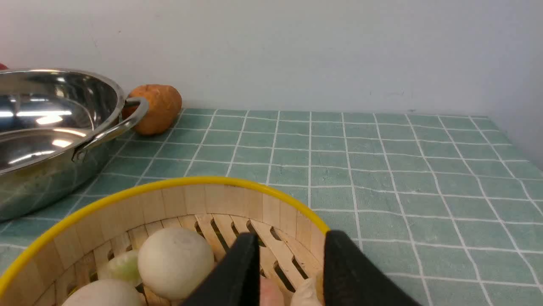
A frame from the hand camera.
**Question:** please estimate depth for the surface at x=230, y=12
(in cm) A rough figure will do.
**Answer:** 51 centimetres

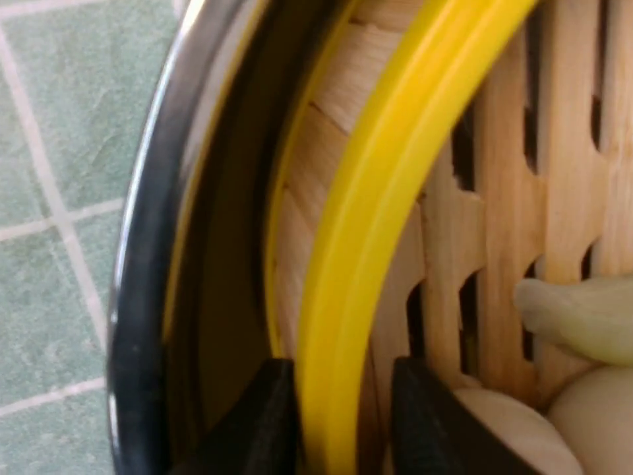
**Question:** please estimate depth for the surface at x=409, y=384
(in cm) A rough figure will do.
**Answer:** 10 centimetres

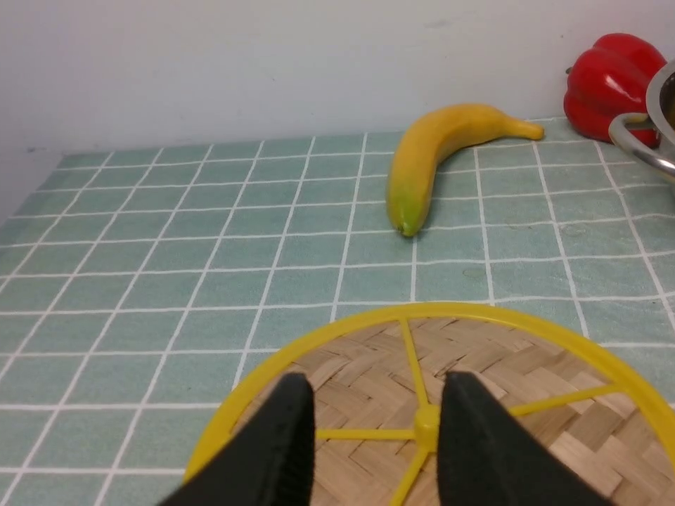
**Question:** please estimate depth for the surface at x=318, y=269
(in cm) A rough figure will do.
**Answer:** 39 centimetres

